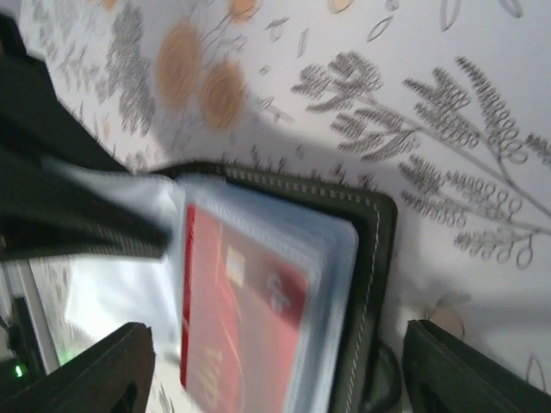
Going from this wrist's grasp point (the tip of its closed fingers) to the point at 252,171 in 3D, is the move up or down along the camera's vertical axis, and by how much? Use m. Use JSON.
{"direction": "up", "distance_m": 0.047}

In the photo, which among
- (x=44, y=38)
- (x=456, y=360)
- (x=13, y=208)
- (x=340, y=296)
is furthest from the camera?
(x=44, y=38)

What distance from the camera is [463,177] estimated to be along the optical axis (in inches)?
3.53

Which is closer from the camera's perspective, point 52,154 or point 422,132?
point 422,132

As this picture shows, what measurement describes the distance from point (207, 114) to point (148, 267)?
0.071 meters

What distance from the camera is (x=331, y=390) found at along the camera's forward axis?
0.108 m

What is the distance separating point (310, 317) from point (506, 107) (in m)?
0.067

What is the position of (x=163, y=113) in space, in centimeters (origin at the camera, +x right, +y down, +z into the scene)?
(-5.8, -4.8, 19.1)

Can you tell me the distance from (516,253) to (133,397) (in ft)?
0.307

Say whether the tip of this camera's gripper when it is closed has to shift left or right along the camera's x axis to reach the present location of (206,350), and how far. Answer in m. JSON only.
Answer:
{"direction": "left", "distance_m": 0.027}

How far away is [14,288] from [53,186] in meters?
0.462

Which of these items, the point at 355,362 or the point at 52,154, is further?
the point at 52,154

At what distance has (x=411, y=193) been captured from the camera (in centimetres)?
9.9

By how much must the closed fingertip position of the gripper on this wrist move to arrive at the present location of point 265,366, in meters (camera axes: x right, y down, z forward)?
(-0.005, 0.013, 0.015)

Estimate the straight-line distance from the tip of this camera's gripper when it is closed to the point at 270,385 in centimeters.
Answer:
2.5

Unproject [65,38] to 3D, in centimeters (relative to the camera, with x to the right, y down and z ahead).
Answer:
(-17.2, -13.8, 30.0)

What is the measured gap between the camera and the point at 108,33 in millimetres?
238

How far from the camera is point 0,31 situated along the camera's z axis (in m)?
0.141

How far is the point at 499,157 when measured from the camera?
0.084m

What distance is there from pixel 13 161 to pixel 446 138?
127mm

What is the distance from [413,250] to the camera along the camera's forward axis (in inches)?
3.90

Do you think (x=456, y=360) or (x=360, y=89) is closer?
(x=456, y=360)

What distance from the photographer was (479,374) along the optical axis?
0.064 meters

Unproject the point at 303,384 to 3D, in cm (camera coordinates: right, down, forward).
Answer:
(0.8, 5.0, 10.3)

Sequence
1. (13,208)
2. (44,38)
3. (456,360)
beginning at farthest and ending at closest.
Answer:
(44,38)
(13,208)
(456,360)

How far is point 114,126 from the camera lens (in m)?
0.236

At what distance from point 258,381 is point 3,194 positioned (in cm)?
9.8
